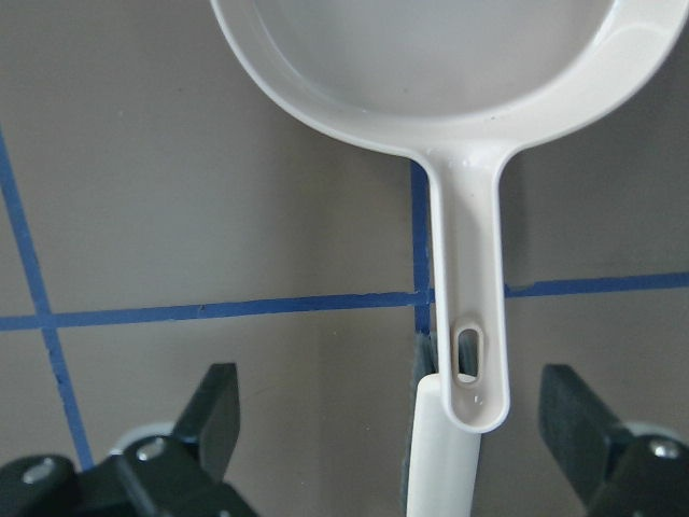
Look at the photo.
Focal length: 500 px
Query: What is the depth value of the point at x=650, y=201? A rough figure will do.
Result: 292 millimetres
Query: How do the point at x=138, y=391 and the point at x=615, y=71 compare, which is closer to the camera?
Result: the point at x=615, y=71
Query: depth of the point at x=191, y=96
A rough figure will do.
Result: 272 millimetres
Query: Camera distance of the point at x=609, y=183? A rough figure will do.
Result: 289 millimetres
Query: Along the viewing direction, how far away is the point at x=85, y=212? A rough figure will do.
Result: 281 millimetres
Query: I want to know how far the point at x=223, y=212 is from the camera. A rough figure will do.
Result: 288 millimetres
